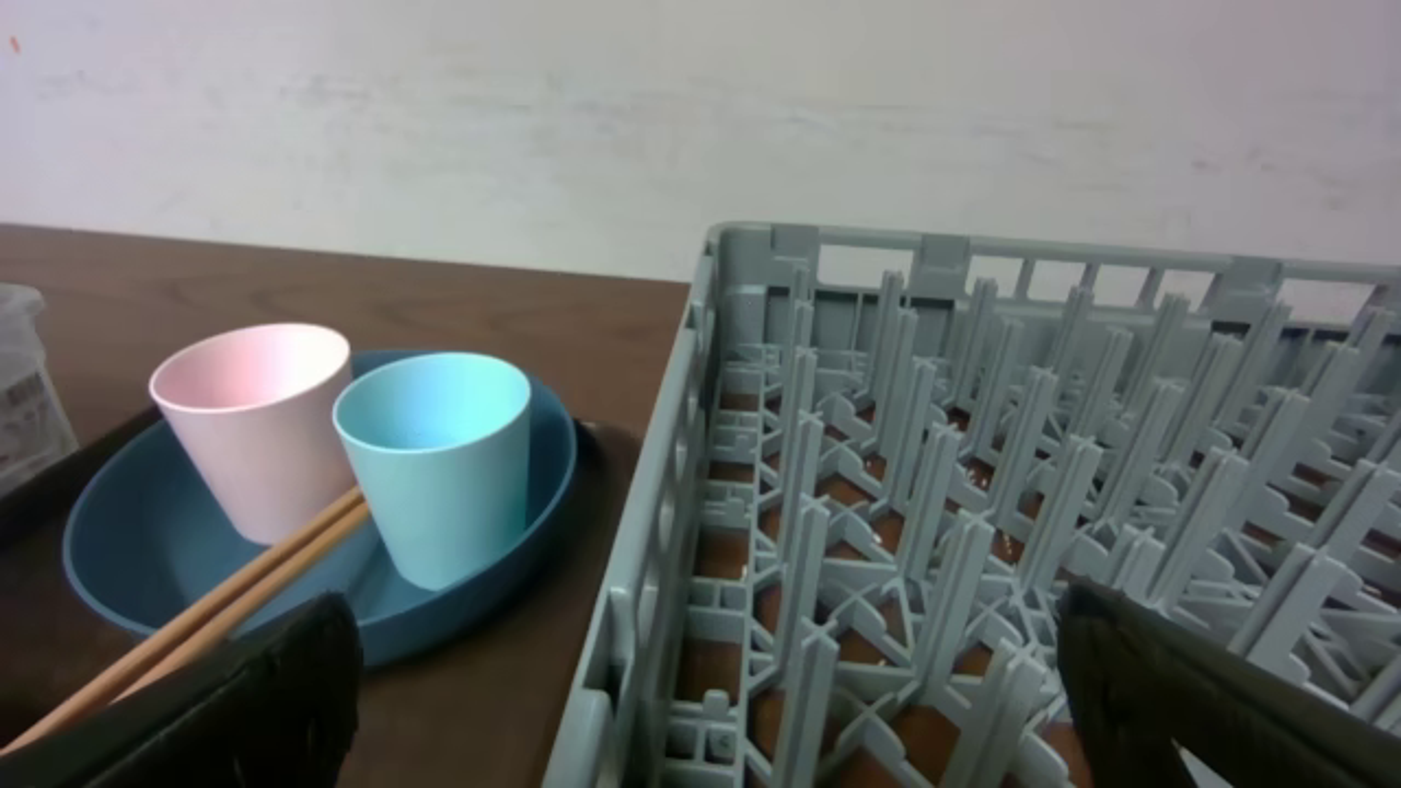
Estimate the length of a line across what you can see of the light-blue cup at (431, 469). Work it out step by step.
Physical span ~ 6.6 cm
Edge pixels: (366, 497), (528, 428)
Apparent span = sqrt((528 - 366)**2 + (497 - 428)**2) = 176 px
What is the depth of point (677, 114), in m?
0.548
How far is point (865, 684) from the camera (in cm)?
26.3
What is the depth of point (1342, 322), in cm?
42.4
